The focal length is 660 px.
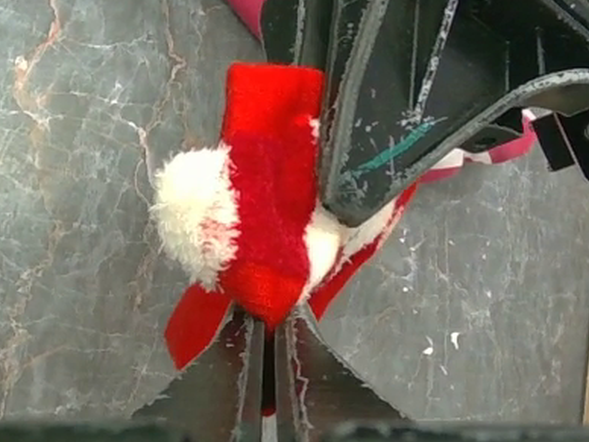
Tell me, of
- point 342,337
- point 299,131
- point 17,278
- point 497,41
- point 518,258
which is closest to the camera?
point 299,131

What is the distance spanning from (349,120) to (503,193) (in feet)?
1.188

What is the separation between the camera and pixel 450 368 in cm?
42.6

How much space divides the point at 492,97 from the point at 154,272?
20.2 cm

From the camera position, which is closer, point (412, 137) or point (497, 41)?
point (412, 137)

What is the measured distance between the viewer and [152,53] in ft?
1.139

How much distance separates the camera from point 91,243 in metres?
0.314

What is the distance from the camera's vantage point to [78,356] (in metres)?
0.302

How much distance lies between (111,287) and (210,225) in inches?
8.30

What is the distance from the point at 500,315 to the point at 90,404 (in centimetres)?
28.7

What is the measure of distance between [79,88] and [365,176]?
0.221 metres

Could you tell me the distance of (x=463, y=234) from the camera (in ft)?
1.485

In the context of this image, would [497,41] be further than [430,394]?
No

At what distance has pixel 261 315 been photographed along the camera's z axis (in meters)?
0.120

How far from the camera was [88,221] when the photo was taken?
31.5 centimetres

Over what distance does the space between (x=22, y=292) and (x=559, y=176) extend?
40.7cm

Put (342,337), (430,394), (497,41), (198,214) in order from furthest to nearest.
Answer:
(430,394) → (342,337) → (497,41) → (198,214)

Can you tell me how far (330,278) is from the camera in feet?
0.498

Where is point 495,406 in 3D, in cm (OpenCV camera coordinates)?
(13.6, 12.5, 44.4)

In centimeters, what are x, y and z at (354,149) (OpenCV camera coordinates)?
(1.3, -1.6, 14.7)

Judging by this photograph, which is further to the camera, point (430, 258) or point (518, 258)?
point (518, 258)

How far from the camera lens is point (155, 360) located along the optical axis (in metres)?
0.322

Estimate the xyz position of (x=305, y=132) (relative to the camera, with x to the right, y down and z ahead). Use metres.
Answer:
(0.002, -0.019, 0.144)
